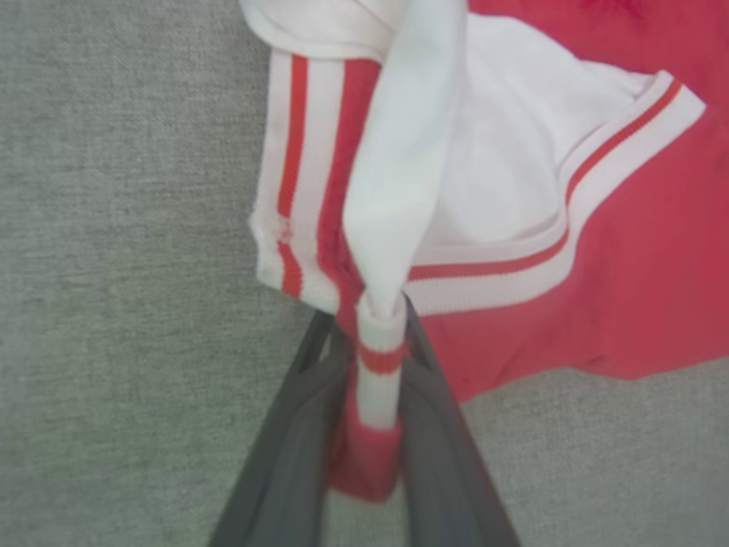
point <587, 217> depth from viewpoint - 143mm
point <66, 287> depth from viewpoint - 115mm
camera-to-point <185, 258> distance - 121mm
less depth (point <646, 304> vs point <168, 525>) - point <168, 525>
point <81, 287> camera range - 115mm
